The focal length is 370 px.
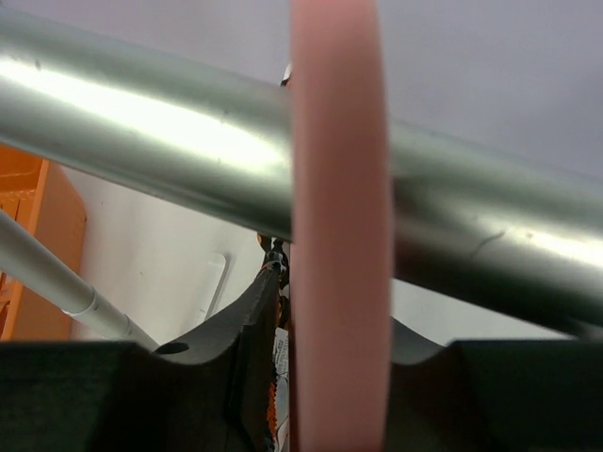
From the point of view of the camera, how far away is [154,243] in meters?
0.610

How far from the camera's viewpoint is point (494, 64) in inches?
16.62

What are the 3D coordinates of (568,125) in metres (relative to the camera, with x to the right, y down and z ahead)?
(0.324, -0.129, 0.449)

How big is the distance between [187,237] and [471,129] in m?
0.467

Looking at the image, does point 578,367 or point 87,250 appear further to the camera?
point 87,250

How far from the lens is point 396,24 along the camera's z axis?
42.6 centimetres

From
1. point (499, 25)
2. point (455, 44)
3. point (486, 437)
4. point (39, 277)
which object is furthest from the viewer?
point (455, 44)

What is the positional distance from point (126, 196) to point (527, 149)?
0.640 meters

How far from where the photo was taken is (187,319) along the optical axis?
1.783 feet

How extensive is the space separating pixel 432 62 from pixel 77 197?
55.5 cm

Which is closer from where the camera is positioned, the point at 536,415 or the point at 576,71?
the point at 536,415

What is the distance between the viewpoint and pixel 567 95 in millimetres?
420

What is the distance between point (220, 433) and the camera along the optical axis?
64mm

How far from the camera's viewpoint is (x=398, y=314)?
0.578 m

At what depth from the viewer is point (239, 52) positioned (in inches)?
21.15

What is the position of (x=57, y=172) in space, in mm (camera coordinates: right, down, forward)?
(-344, -79, 506)

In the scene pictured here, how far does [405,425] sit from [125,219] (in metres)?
0.664

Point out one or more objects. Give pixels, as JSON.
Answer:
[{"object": "shorts", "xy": [281, 377]}, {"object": "pink hook", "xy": [338, 235]}, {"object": "rail", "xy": [142, 122]}]
